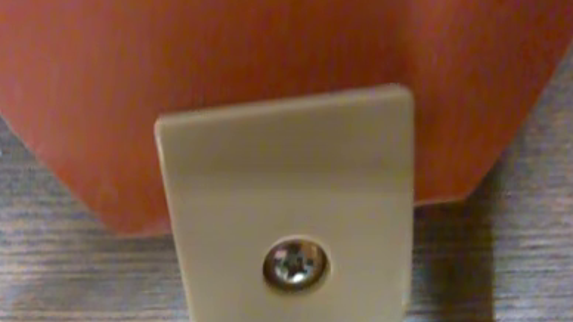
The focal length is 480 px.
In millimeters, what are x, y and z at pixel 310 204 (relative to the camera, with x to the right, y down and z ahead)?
(3, 6, 68)

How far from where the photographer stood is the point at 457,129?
0.069 meters

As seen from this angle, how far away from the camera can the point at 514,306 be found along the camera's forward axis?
9.5 centimetres

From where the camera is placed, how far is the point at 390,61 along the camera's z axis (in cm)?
6.5

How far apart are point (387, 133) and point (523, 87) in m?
0.019

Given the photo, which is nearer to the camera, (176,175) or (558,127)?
(176,175)

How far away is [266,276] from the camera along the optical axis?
0.235ft

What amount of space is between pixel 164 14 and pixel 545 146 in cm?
6.7

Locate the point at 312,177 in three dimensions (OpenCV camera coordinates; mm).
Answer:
(3, 2, 67)

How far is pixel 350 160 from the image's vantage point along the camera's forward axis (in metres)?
0.066

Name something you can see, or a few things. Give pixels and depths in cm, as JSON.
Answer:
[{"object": "orange-bladed scraper", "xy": [251, 55], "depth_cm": 6.3}]

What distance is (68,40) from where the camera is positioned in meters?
0.060

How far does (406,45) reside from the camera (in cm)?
6.4

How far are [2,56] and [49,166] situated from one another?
16mm

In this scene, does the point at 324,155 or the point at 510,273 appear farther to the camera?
the point at 510,273

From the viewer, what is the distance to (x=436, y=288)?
92 mm
